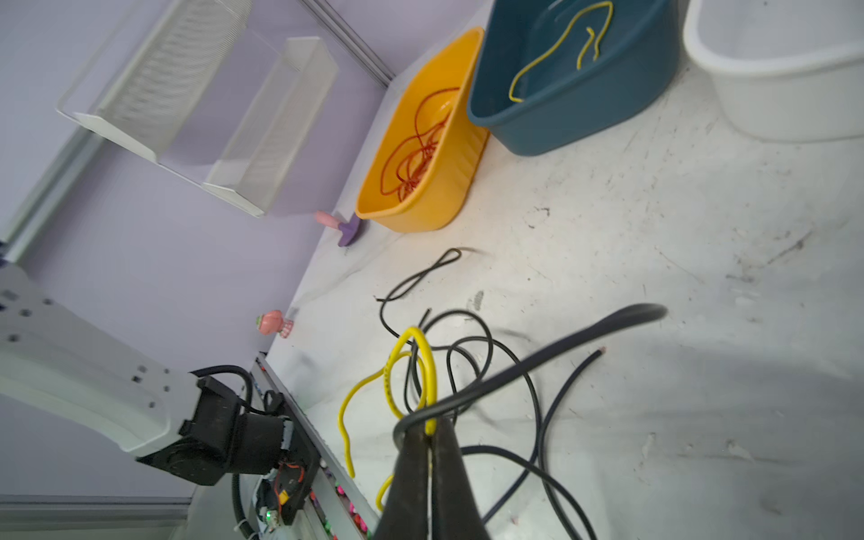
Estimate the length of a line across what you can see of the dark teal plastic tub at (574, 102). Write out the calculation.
Actual size ≈ 16.7 cm
Opposite edges: (474, 77), (672, 77)
Size in the image = 672 − 474 = 198 px
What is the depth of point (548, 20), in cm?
36.7
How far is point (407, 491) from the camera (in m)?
0.065
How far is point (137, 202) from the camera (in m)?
0.538
